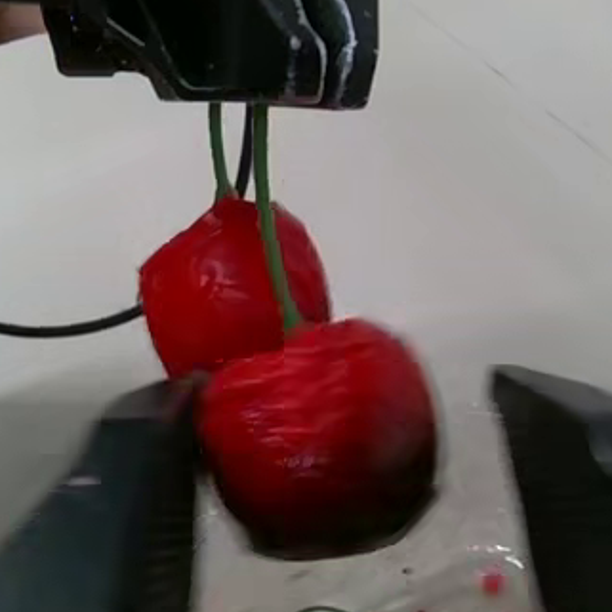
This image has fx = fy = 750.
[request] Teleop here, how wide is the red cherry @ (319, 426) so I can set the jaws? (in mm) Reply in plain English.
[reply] The width across the red cherry @ (319, 426) works out to 26 millimeters.
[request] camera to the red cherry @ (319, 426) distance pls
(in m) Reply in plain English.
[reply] Measured from the camera, the red cherry @ (319, 426) is 0.079 meters away.
